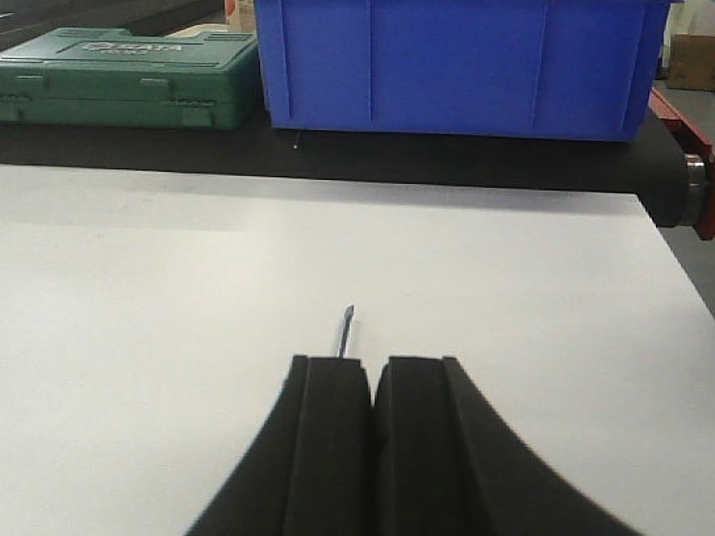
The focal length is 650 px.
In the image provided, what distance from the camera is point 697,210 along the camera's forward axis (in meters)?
0.722

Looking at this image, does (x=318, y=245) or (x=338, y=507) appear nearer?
(x=338, y=507)

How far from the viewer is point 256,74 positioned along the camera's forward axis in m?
0.866

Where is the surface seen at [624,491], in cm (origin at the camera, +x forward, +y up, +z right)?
(36.1, -12.2, 14.5)

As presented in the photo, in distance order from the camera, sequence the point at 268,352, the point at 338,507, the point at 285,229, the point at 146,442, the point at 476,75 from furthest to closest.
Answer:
the point at 476,75 > the point at 285,229 > the point at 268,352 > the point at 146,442 > the point at 338,507

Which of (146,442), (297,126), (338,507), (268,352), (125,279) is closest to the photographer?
(338,507)

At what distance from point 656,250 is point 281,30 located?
18.28 inches

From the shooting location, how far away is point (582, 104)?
0.724 meters

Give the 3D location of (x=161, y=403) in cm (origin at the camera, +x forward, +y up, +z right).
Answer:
(43.1, -8.7, -12.6)

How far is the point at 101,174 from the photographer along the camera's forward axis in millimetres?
789

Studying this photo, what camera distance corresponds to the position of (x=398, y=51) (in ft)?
2.382

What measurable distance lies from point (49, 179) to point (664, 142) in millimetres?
721

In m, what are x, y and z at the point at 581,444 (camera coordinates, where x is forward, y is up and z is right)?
(0.391, -0.104, 0.133)

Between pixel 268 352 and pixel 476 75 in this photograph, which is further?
pixel 476 75

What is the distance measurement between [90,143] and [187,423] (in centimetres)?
52.3

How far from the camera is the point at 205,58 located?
2.718 feet

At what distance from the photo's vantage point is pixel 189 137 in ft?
2.643

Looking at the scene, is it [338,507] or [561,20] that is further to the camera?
[561,20]

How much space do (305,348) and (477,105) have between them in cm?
40.3

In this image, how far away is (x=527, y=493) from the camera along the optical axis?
7.8cm

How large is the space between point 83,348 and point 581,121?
56.5cm

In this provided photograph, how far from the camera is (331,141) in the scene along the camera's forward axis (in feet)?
2.587

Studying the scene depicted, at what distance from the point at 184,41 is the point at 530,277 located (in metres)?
0.626
